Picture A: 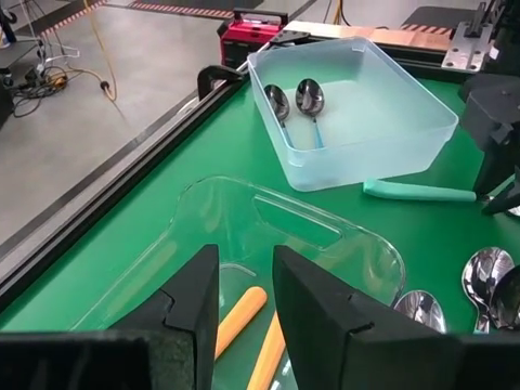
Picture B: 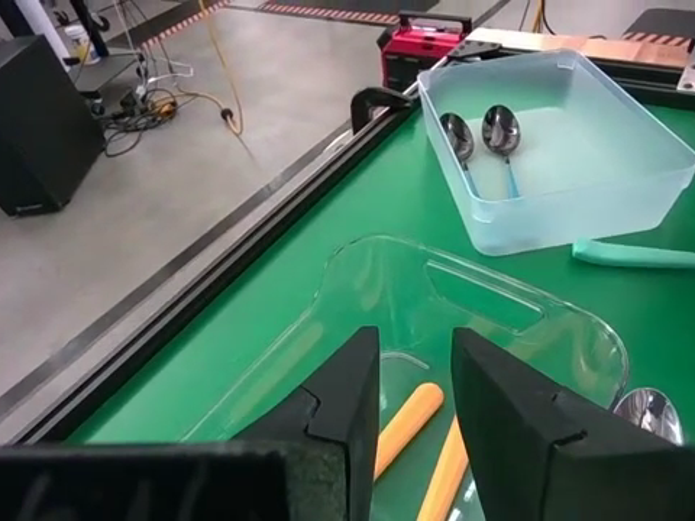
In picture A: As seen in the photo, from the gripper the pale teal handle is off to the right.
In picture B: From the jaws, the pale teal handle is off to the right as seen in the photo.
